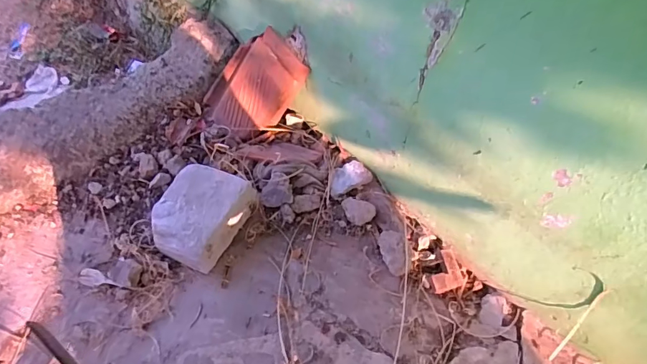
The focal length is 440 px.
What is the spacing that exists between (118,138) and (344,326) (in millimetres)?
838

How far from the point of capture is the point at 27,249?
1065 millimetres

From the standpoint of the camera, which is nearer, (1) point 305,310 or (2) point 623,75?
(2) point 623,75

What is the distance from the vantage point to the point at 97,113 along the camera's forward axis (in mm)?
1273

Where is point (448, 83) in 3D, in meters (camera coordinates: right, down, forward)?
(0.235, -0.185, 0.825)

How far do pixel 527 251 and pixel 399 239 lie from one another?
277 mm

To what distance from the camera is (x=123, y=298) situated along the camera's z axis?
99.2cm

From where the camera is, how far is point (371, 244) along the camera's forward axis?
3.613ft

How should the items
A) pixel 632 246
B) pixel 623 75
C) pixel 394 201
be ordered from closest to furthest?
pixel 623 75 → pixel 632 246 → pixel 394 201

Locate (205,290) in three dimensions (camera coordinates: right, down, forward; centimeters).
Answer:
(-27.5, 25.2, 102.2)

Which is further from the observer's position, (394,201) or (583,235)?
(394,201)

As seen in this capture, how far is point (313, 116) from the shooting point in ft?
4.317

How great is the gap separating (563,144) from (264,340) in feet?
2.263

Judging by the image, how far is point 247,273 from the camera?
105.4 centimetres

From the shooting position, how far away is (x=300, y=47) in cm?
118.7

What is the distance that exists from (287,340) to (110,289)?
16.83 inches

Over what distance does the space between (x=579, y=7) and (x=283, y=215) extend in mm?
776

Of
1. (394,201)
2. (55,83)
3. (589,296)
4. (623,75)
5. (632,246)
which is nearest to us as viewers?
(623,75)

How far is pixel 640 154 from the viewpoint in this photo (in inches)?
24.49

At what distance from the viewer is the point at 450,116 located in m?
0.862

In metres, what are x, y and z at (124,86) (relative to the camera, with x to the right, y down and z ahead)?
(-0.608, -0.290, 1.338)

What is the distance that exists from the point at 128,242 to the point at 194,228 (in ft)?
0.636

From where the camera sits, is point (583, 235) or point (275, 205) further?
point (275, 205)
